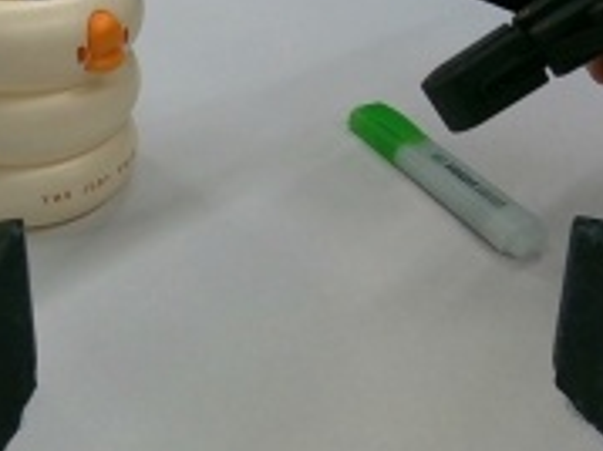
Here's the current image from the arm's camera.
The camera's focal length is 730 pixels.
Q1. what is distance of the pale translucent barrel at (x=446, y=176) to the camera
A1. 359 mm

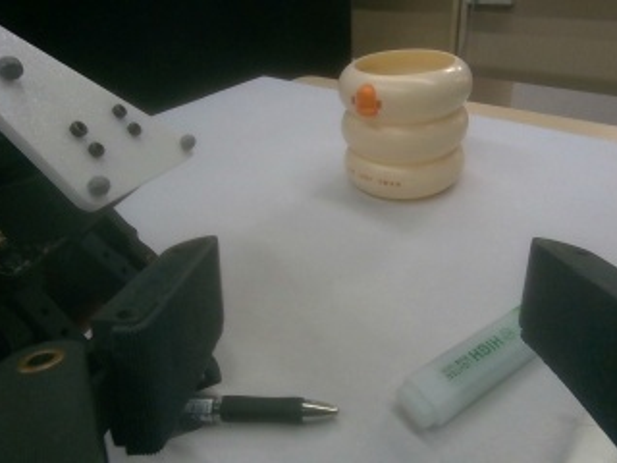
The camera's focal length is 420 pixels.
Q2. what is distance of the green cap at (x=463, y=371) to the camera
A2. 186 mm

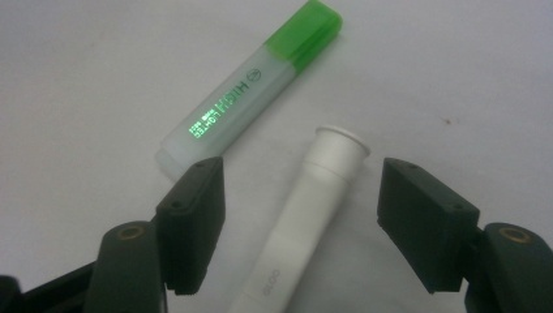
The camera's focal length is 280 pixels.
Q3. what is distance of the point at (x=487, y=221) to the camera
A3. 126 mm

